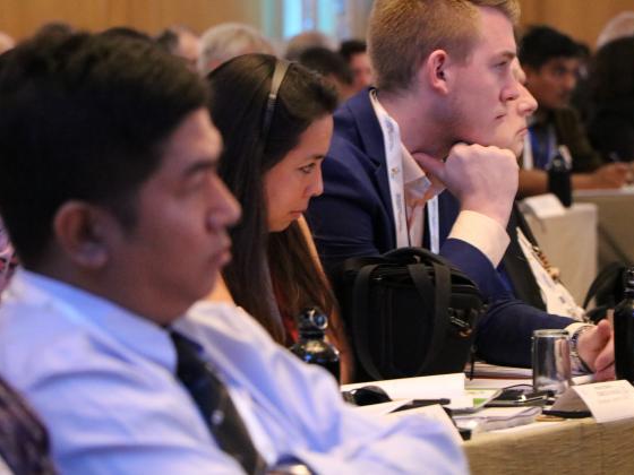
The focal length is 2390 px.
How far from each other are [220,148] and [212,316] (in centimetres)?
25

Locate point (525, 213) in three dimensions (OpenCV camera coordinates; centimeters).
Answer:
(83, -10, 949)

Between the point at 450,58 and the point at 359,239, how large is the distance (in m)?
0.68

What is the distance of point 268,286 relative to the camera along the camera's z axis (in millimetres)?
4244

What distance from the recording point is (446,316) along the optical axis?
458 cm

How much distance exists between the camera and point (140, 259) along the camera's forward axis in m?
2.24

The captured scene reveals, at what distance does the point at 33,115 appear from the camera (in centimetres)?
222

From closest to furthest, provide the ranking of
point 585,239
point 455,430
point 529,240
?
point 455,430, point 529,240, point 585,239

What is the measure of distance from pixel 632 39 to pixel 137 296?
12140 mm

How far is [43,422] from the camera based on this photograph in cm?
210

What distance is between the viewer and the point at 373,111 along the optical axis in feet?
18.2

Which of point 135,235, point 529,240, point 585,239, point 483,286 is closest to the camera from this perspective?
point 135,235

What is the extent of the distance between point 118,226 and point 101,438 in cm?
24

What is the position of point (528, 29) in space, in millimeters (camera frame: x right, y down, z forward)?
(1256, -1236, 14215)

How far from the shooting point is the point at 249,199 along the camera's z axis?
422cm

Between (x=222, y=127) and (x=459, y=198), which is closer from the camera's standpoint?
(x=222, y=127)

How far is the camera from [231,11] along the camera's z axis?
1629 centimetres

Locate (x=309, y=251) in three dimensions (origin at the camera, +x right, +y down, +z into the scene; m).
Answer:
(-0.01, 0.03, 4.64)

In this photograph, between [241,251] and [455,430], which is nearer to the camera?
[455,430]

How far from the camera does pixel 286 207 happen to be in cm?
436

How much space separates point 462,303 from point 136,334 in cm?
244

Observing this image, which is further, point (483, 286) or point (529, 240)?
point (529, 240)

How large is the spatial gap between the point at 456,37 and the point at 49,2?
951 cm
